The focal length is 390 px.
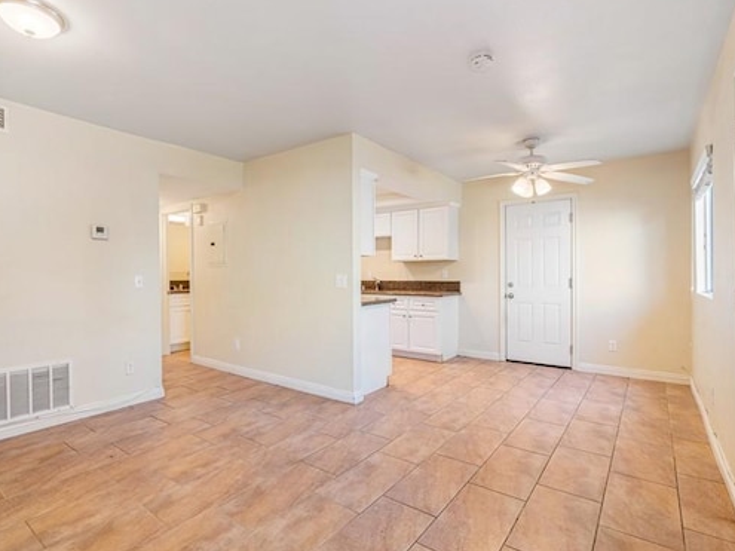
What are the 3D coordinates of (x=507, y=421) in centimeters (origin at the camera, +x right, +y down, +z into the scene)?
(113, 119, 328)

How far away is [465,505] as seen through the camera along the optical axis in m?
2.10

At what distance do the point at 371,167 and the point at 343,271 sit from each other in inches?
43.0

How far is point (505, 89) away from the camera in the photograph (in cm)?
284

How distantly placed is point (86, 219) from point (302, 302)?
2048 mm

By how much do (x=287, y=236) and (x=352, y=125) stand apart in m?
1.36

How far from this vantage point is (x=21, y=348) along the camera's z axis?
2887 millimetres

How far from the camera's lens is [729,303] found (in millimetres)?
2206

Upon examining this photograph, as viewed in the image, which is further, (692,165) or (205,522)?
(692,165)

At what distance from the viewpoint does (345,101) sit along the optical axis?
2992 millimetres

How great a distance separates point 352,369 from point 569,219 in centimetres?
331

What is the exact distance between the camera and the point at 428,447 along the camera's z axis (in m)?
2.77

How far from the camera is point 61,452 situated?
2.60 metres

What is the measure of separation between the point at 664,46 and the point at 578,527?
2.66 m

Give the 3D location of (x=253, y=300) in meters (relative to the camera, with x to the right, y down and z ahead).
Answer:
(-1.34, 0.29, 4.50)

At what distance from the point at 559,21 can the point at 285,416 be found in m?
3.28

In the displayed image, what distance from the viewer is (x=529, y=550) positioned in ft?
5.82

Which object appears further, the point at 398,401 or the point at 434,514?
the point at 398,401

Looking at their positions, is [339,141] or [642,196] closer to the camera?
[339,141]

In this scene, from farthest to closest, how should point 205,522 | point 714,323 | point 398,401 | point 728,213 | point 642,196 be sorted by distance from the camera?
point 642,196
point 398,401
point 714,323
point 728,213
point 205,522

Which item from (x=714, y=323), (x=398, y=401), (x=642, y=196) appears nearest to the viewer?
(x=714, y=323)

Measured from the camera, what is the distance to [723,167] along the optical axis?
7.86 feet

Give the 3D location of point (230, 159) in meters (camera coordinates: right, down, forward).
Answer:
(-1.58, -1.33, 4.45)
